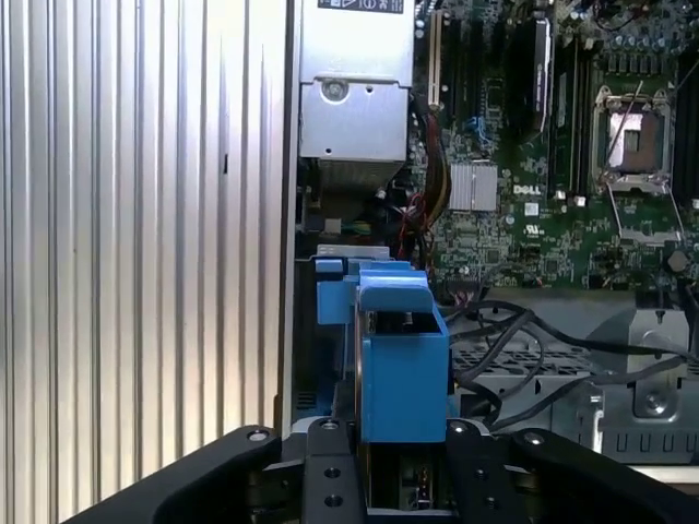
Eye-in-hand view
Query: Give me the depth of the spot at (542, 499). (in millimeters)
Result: 106 millimeters
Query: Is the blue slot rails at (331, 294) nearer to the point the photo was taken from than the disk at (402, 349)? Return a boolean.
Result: False
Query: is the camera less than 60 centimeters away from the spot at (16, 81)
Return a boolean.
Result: True
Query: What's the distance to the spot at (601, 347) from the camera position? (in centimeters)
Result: 35.0 centimeters
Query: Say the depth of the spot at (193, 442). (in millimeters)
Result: 410 millimeters
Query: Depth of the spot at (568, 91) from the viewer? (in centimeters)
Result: 38.5 centimeters
